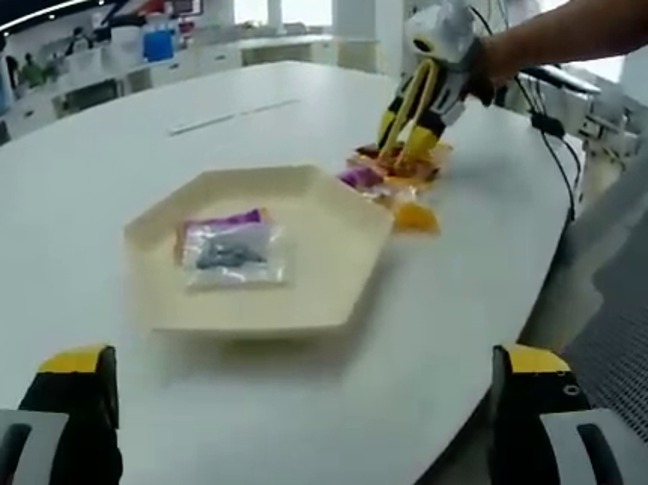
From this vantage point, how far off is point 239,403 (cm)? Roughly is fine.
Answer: 16 centimeters, roughly.
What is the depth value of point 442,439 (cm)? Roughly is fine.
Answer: It's about 15 centimeters away.
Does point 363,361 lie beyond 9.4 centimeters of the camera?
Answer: Yep.
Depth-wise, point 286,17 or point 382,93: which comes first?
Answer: I'd say point 382,93.
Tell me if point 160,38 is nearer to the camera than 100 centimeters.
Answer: Nope.
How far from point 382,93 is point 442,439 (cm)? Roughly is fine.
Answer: About 77 centimeters.
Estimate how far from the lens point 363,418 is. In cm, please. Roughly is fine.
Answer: I'd estimate 16 centimeters.
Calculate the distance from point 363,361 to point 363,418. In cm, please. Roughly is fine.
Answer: It comes to 4 centimeters.
